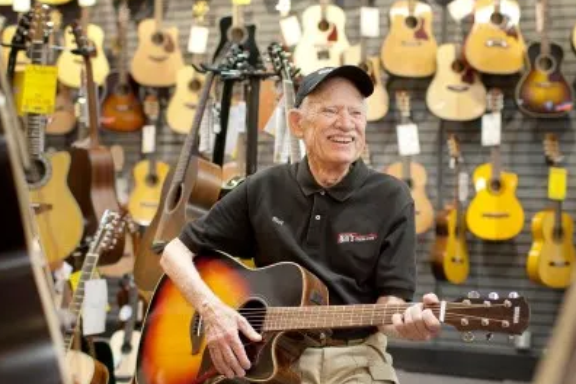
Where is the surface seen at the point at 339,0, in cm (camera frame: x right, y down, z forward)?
(34, -125, 579)

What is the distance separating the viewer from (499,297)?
2.00m

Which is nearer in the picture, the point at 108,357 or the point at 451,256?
the point at 108,357

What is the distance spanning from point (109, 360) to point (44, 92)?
3.57 feet

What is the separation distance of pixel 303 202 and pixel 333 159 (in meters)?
0.14

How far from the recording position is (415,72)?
17.4 ft

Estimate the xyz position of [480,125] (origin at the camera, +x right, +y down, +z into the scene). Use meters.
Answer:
(1.18, -0.41, 5.37)

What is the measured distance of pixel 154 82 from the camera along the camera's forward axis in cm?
599

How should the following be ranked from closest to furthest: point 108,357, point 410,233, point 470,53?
point 410,233 → point 108,357 → point 470,53

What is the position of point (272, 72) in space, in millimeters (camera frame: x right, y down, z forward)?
(-55, -438, 3245)

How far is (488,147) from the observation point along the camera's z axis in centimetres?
535

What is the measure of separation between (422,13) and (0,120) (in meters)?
4.92

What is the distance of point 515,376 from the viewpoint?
509 cm

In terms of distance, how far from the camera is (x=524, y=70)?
515cm

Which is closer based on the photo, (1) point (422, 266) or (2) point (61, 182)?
(2) point (61, 182)

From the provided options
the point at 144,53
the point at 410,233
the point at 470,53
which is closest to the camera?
the point at 410,233

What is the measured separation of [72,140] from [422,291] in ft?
9.04

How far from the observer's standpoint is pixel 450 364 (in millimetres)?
5202

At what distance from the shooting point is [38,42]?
376cm

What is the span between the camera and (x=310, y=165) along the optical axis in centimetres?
232

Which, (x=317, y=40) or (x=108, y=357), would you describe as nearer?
(x=108, y=357)

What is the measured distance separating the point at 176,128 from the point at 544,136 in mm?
2360

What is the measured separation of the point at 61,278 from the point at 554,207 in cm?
289
